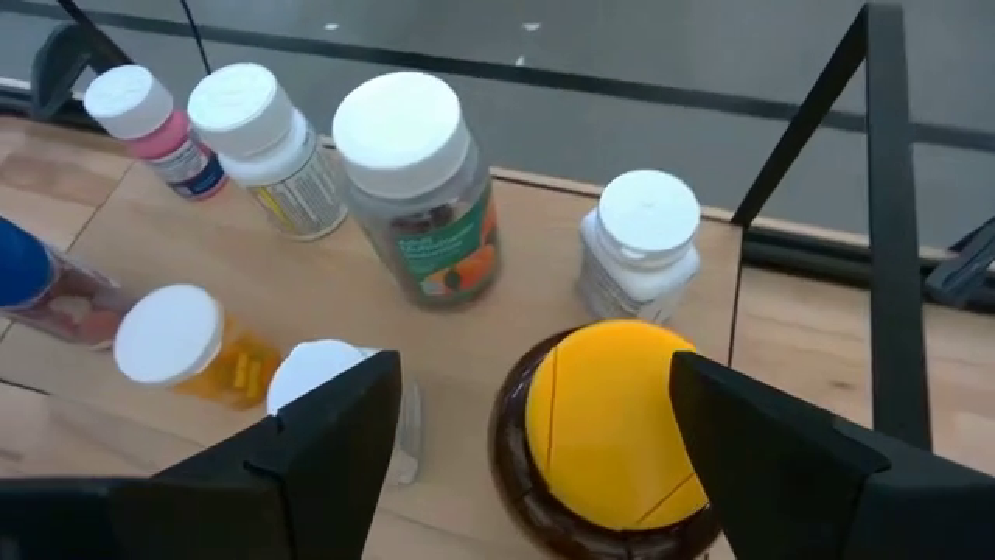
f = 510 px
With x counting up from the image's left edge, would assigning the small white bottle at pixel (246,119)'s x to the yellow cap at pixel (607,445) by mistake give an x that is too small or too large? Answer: too small
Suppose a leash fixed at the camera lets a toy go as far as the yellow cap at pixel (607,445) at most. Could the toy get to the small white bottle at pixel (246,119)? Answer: no
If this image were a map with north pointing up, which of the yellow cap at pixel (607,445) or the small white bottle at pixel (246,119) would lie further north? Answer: the small white bottle
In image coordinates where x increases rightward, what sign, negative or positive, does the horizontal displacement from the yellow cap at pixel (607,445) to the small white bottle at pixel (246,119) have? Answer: negative
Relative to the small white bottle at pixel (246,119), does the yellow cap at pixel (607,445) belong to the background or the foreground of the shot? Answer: the foreground
